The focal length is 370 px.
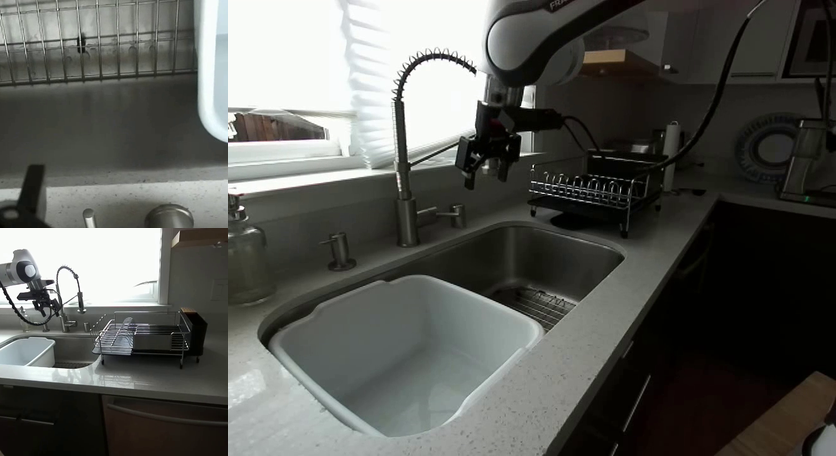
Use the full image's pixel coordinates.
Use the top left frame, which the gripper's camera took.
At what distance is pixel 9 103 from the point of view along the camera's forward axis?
531mm

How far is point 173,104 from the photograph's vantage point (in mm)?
513

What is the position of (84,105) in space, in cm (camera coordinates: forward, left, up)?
(51.9, 4.2, 1.1)

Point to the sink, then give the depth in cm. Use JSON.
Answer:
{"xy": [61, 122], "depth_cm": 48.9}

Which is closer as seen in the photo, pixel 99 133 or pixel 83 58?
pixel 99 133

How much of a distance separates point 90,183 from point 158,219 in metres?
0.083

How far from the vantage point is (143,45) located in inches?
22.00

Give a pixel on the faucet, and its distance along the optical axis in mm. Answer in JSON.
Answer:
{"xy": [91, 224], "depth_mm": 308}

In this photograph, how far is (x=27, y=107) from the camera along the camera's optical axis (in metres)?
0.522

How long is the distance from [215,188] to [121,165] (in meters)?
0.102

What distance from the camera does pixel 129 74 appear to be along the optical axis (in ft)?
1.859

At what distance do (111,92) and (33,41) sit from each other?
0.140 meters

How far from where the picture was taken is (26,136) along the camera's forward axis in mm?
466

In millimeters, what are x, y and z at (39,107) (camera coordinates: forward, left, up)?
(521, 107, 10)

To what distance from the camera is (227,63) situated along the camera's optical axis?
0.496 meters

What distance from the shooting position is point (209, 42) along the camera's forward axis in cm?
35.0

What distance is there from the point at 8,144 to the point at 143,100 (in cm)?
19.7

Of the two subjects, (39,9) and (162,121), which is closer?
(162,121)

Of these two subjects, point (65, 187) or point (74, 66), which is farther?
point (74, 66)
